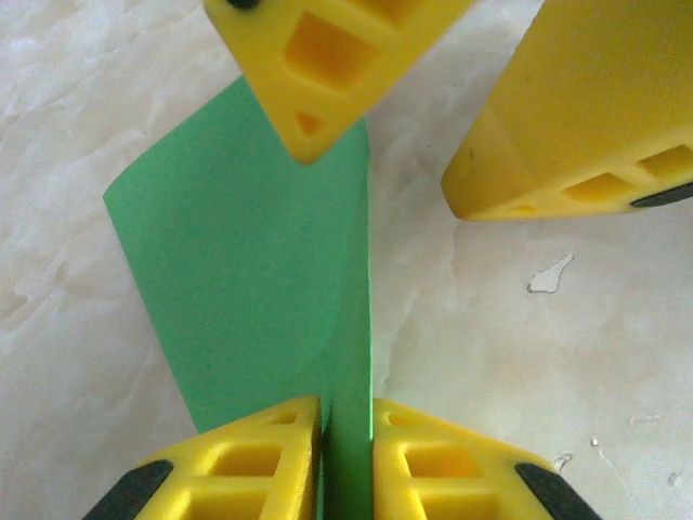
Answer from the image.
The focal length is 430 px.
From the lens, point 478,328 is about 122 millimetres away.
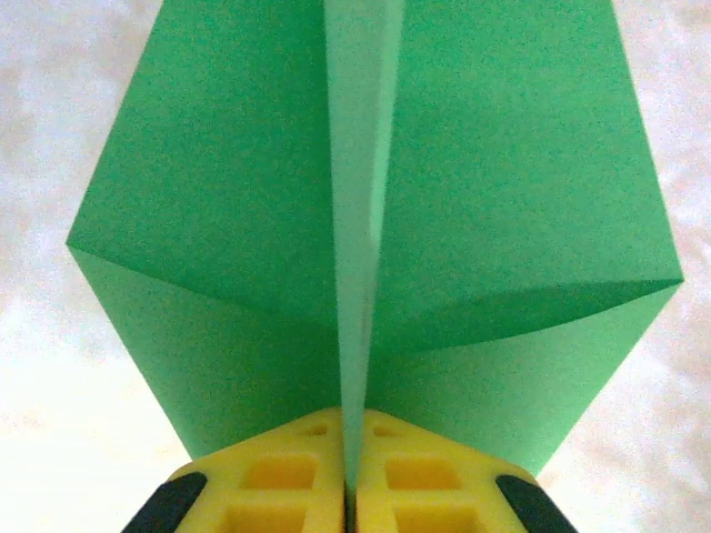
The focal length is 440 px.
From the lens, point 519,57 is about 85 millimetres away.
